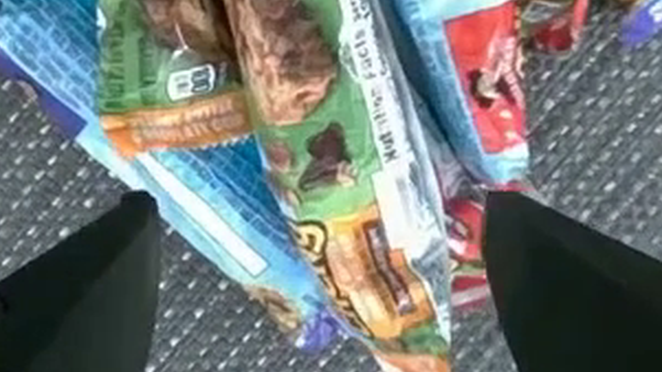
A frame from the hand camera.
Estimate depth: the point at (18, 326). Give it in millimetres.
Somewhere near 65 millimetres.
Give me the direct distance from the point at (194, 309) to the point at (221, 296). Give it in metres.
approx 0.008 metres
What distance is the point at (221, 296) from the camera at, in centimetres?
It's about 19.7 centimetres away.
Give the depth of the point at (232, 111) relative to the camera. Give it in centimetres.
Somewhere near 15.4 centimetres.
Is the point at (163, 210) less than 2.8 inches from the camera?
no
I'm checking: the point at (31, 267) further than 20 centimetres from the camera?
no
